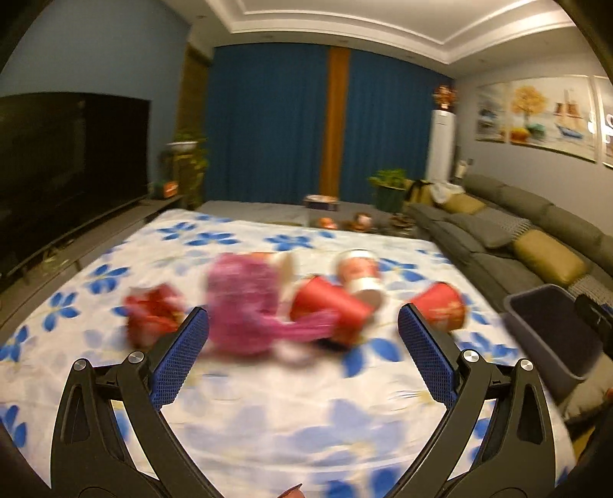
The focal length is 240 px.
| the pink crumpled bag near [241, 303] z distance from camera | 21 cm |
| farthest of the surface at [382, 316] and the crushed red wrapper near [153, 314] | the surface at [382, 316] |
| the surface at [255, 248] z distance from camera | 47 cm |
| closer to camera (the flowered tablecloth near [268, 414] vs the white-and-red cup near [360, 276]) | the flowered tablecloth |
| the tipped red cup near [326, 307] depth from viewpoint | 24 cm |
